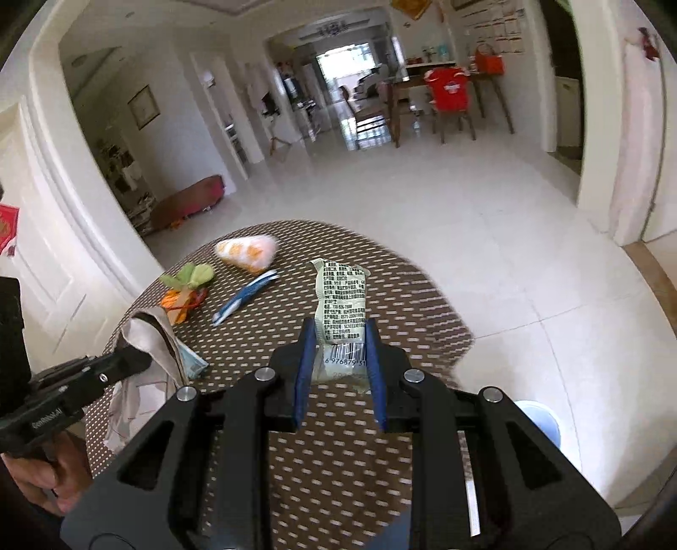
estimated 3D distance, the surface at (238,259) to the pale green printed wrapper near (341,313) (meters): 0.27
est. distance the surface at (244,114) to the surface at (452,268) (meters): 3.80
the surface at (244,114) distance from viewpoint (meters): 3.40
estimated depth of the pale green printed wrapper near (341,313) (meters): 0.12
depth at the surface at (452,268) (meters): 1.20
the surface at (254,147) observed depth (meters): 3.74
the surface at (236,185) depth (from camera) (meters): 3.07
